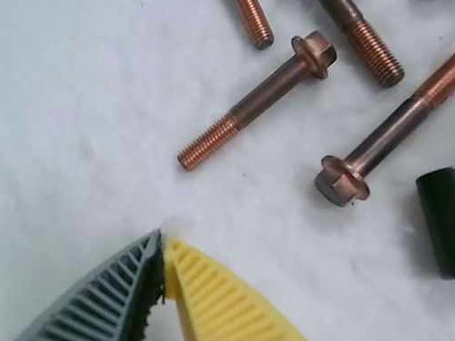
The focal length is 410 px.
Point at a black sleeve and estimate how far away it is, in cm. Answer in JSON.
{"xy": [450, 221], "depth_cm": 12.2}
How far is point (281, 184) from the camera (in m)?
0.152
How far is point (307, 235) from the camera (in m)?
0.145
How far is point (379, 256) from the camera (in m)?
0.137
